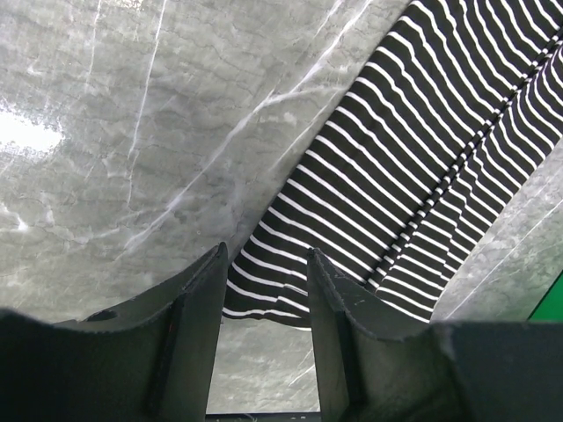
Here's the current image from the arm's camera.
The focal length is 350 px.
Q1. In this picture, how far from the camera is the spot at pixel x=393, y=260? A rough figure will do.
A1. 0.25m

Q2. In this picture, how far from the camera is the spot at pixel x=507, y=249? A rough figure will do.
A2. 0.33m

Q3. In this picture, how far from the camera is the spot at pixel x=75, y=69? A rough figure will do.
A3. 0.14m

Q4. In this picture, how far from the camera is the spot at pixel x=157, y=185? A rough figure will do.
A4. 0.17m

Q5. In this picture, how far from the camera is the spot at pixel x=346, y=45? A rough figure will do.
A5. 0.18m

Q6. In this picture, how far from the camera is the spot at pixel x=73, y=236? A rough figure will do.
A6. 0.17m

